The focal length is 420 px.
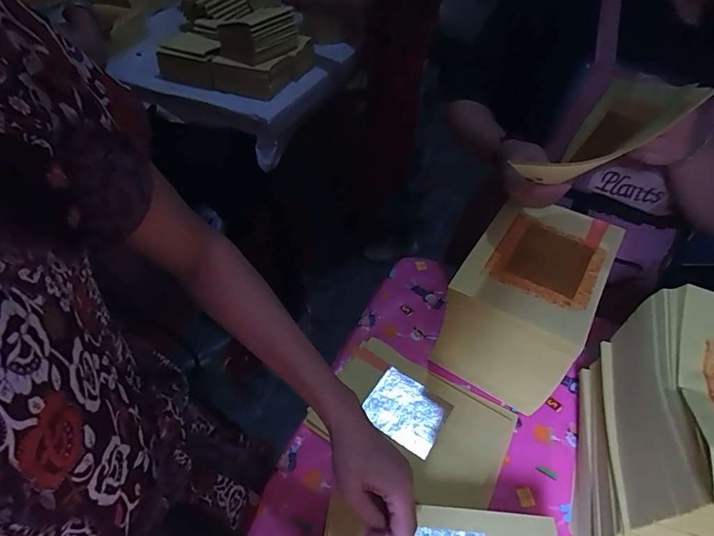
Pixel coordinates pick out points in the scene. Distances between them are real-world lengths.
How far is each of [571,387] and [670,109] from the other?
411 millimetres

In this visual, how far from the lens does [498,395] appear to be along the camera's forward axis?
59.5 centimetres

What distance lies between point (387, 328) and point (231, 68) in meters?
0.78

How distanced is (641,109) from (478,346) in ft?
1.04

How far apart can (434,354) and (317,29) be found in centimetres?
118.6

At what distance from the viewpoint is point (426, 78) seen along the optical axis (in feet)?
4.13

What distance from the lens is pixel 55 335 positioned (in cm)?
20.8

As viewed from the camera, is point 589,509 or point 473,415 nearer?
point 589,509

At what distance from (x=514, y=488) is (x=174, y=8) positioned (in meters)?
1.61

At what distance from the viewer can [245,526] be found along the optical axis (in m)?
0.47

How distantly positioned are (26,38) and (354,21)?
1221 mm

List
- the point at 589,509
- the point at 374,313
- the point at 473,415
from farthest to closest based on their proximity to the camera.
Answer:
the point at 374,313
the point at 473,415
the point at 589,509

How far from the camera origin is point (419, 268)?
2.520ft

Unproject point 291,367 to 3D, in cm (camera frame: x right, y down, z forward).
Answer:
(-6.3, 9.7, 41.2)

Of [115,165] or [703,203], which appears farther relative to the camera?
[703,203]

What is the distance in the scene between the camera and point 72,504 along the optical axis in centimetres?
21.5

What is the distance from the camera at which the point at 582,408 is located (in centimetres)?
57.9

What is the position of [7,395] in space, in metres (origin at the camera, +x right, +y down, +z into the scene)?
(-0.151, 0.055, 0.183)

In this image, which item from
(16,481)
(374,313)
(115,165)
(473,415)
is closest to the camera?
(16,481)

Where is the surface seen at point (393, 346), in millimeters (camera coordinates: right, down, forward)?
(58, 124, 673)

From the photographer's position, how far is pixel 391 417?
0.59 m

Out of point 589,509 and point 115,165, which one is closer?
point 115,165

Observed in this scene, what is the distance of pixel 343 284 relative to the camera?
6.562 feet
